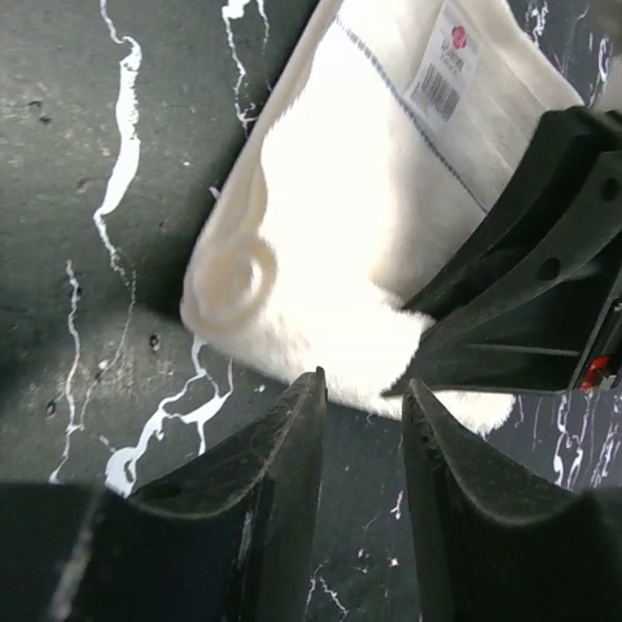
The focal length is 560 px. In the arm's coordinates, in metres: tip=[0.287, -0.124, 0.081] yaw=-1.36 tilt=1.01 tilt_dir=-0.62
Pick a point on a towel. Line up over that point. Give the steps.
Towel: at (417, 87)
Going straight down, the gripper lands at: (244, 347)
Gap right in the picture ≈ 0.096 m
Gap up in the picture ≈ 0.088 m
Picture right, in the arm's axes = (cos(yaw), sin(yaw)) = (cos(-1.36), sin(-1.36)) = (0.209, -0.978)
Picture up, in the arm's axes = (-sin(yaw), cos(yaw)) = (0.978, 0.209)
Move = gap right × picture right + gap up × picture up = 0.096 × (0.209, -0.978) + 0.088 × (0.978, 0.209) = (0.106, -0.075) m
Goal = tip + move = (0.287, -0.124) + (0.106, -0.075) = (0.393, -0.199) m
Distance to move = √(0.106² + (-0.075)²) = 0.130 m
Lined up to begin with (within 0.02 m)? 0.130 ≥ 0.02, so no
